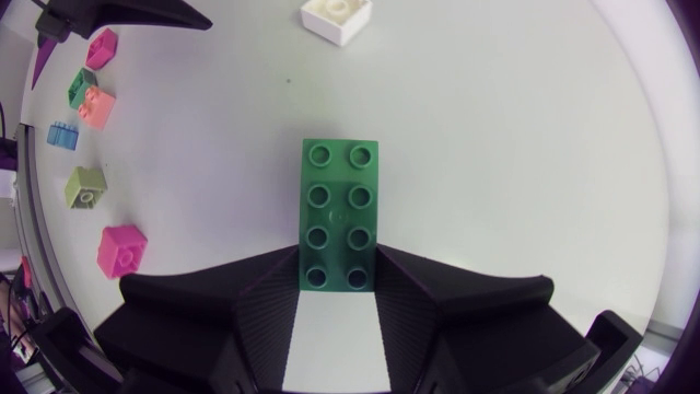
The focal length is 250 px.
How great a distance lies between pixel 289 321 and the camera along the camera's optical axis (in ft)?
0.272

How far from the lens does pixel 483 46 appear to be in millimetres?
144

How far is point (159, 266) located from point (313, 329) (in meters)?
0.113

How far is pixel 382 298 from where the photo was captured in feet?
0.271

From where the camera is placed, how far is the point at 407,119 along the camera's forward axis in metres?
0.139

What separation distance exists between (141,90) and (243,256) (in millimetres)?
155

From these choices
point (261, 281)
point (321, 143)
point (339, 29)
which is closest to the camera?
point (261, 281)

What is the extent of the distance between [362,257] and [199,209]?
0.104m

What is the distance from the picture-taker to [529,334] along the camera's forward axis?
0.031 metres

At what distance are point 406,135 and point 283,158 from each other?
0.234 feet

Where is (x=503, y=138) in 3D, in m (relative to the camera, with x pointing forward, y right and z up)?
(0.139, 0.109, 0.031)

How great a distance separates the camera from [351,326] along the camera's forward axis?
0.131 metres

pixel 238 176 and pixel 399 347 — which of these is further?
pixel 238 176

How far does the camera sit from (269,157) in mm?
137

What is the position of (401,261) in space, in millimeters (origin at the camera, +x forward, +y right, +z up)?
(72, 19, -23)

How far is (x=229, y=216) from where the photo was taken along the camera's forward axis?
0.135 meters

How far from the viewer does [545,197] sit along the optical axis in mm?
137

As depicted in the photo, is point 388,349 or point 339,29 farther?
point 339,29

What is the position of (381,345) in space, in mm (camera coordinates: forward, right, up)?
(130, 25, -100)

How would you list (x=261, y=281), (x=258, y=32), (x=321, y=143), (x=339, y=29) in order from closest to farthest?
(x=261, y=281) < (x=321, y=143) < (x=339, y=29) < (x=258, y=32)

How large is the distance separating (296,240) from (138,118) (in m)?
0.153

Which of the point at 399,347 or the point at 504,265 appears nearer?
the point at 399,347

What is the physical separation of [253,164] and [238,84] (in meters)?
0.054
